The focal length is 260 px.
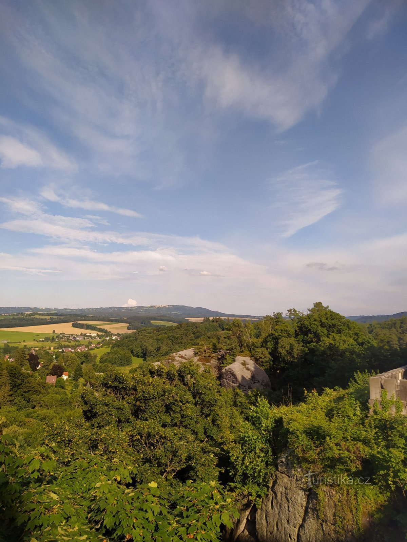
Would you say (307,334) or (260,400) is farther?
(307,334)

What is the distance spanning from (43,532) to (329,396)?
12.7 meters

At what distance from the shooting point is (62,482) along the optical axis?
249 inches

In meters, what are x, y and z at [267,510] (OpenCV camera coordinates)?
(2.33, 8.70, 9.45)

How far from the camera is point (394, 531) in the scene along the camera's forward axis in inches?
281

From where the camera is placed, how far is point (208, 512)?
511cm

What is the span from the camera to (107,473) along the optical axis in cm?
715

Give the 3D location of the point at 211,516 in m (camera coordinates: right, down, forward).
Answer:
(0.16, 4.82, 5.11)

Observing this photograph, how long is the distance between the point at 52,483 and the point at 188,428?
7.91 m

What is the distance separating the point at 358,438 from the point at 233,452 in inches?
201

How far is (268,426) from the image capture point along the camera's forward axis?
11273mm

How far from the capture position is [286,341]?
32.2m

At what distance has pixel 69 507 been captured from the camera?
13.7 ft

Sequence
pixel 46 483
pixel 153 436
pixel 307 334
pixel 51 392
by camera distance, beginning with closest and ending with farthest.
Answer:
pixel 46 483, pixel 153 436, pixel 307 334, pixel 51 392

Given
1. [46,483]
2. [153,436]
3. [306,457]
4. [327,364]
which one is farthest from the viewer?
[327,364]

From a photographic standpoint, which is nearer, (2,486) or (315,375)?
(2,486)

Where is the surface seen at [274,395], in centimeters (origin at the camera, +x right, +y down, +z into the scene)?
(643, 1134, 2369)

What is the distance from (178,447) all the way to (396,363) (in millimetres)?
16636

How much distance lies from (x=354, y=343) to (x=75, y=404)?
109ft

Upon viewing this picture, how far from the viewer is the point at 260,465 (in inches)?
400

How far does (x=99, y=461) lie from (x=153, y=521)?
411 centimetres

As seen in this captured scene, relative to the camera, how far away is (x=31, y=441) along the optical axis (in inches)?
963

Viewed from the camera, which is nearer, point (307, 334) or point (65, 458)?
point (65, 458)
